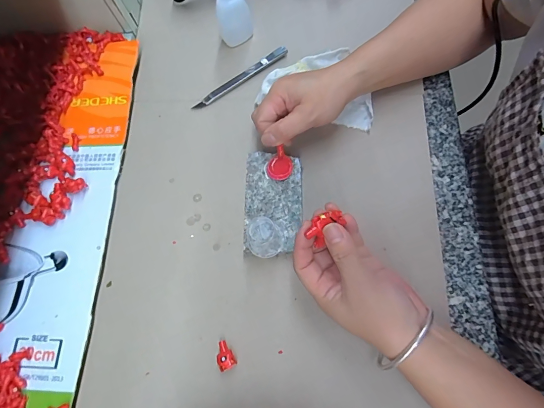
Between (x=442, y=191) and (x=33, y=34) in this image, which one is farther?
(x=33, y=34)

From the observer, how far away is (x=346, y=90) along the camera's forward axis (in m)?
0.339

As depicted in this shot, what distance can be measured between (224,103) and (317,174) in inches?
6.08

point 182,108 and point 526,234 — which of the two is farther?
point 182,108

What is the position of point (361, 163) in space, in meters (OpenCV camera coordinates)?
(0.103, -0.047, 0.385)

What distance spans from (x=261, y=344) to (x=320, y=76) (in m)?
0.271

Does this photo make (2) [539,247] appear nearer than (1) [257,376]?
Yes

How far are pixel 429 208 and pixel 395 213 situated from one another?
0.116ft

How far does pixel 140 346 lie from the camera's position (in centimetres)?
33.8

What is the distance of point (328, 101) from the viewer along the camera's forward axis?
13.05 inches

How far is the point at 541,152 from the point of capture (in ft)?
0.815

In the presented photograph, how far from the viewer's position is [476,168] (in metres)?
0.377

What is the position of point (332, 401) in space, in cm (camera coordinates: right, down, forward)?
(5.5, 17.8, 30.4)

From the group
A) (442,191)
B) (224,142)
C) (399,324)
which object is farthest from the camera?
(224,142)

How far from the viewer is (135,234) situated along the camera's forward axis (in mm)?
375

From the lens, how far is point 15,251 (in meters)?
0.376

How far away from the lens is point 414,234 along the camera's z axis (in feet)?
1.148

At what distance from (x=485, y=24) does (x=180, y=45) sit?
1.257ft

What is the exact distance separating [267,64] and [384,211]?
0.241 metres

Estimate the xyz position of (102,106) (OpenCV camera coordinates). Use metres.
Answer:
(-0.218, -0.126, 0.431)

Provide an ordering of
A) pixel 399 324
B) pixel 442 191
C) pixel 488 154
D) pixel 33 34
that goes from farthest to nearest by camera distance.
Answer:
pixel 33 34 > pixel 442 191 > pixel 488 154 > pixel 399 324

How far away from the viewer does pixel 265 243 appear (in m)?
0.342

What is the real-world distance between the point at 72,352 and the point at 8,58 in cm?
40.3
